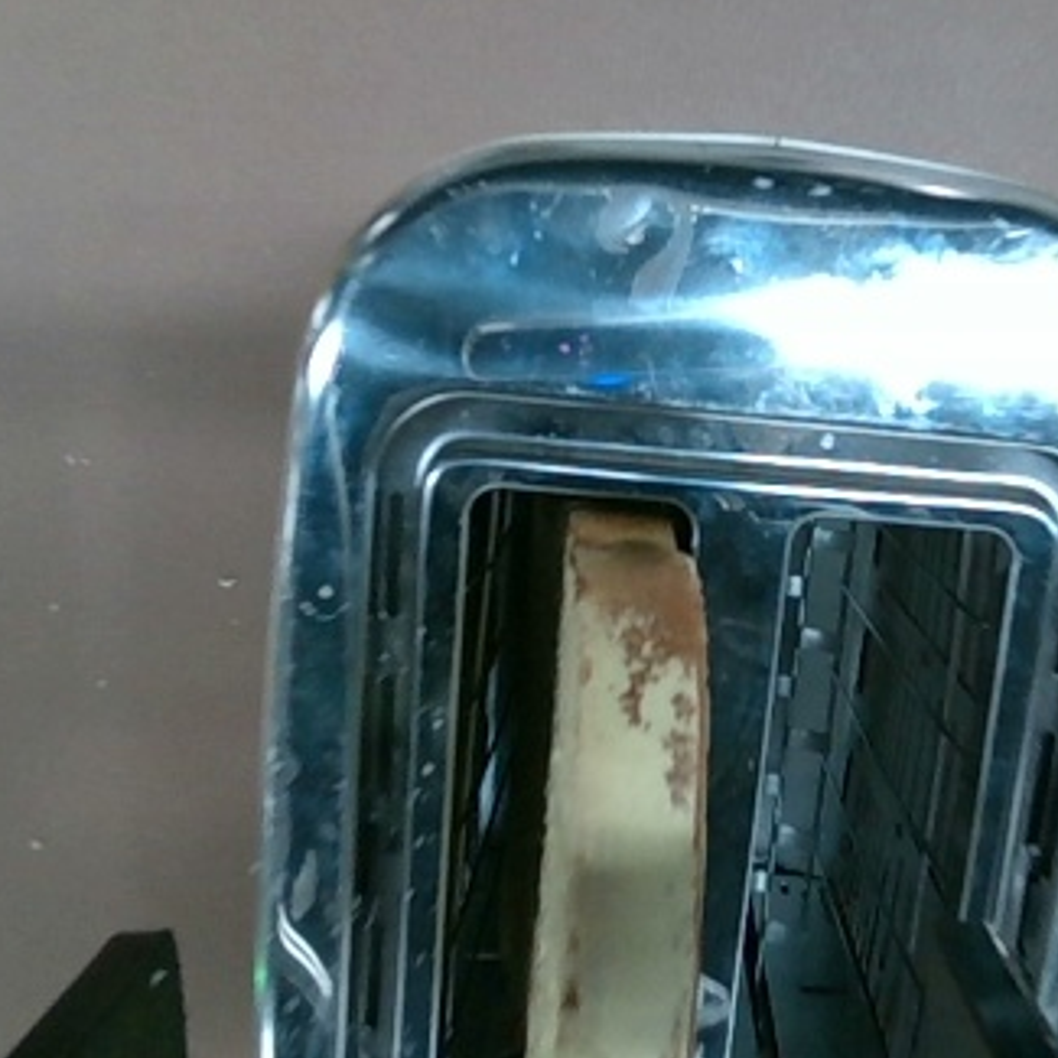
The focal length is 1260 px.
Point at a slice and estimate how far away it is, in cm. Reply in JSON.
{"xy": [620, 874], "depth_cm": 16.8}
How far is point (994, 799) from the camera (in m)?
0.217
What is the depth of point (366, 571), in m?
0.201
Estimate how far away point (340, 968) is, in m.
0.218
